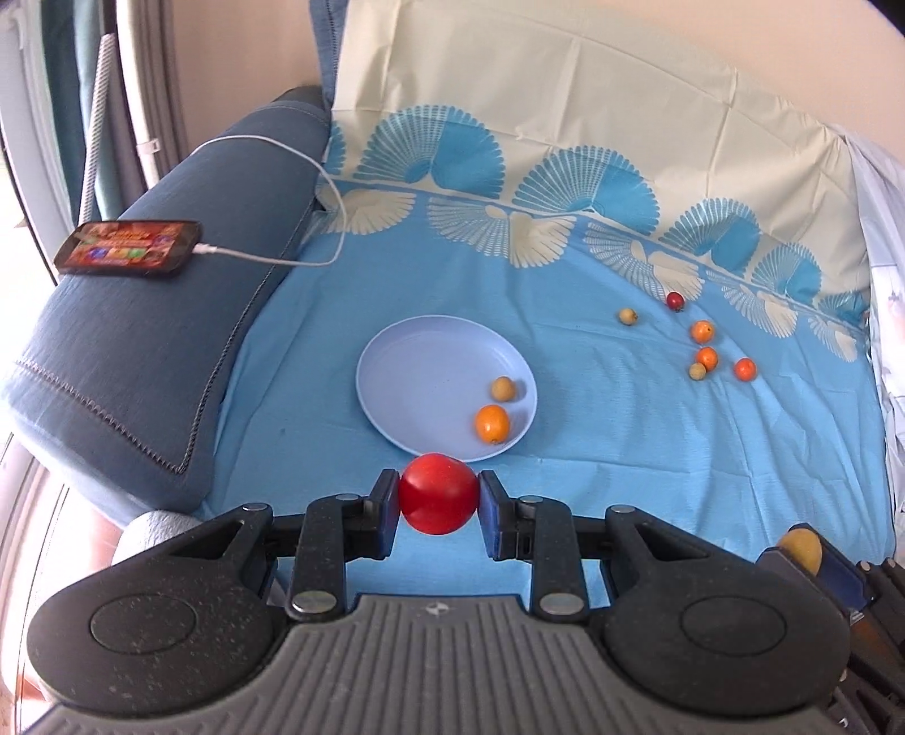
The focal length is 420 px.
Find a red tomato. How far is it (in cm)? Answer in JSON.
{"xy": [438, 488], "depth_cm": 13.5}
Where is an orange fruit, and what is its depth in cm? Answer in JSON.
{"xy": [491, 422], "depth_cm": 40.7}
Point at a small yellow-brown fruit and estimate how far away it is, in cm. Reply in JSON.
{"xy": [504, 391], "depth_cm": 44.4}
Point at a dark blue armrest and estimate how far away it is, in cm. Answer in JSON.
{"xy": [114, 391], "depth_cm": 24.7}
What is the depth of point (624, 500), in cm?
39.7
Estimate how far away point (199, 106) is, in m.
0.723
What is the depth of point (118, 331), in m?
0.264
